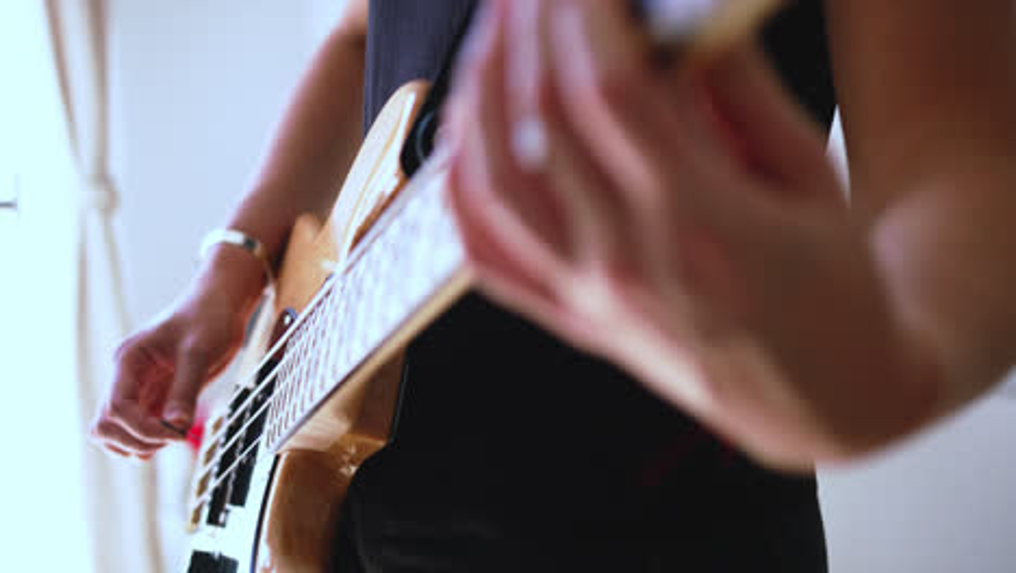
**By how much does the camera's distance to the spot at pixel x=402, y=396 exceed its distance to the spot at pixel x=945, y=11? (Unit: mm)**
231 mm farther.

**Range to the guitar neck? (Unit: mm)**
Its depth is about 784 mm.

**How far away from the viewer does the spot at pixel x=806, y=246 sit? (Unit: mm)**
Around 559 mm.

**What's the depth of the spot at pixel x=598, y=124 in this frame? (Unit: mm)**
Estimated at 542 mm.

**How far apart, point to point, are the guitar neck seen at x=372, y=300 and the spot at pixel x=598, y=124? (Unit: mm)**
Looks like 304 mm.

